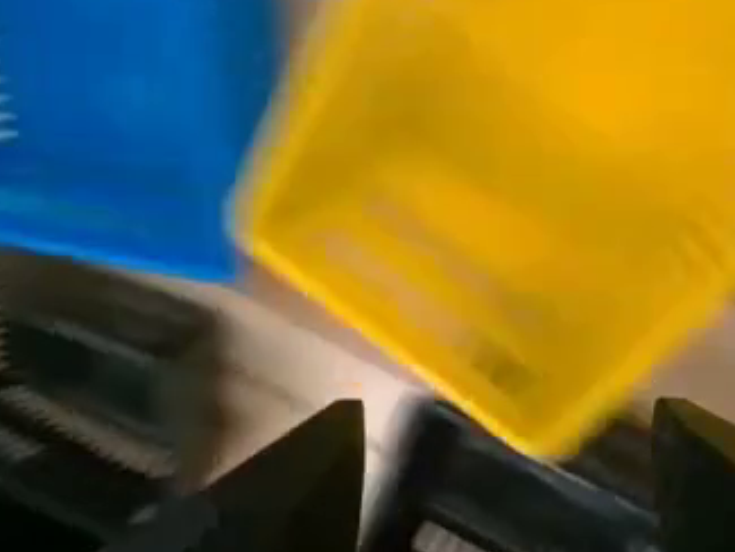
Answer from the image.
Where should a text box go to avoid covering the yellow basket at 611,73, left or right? Left.
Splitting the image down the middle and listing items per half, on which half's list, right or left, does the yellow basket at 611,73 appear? Right.
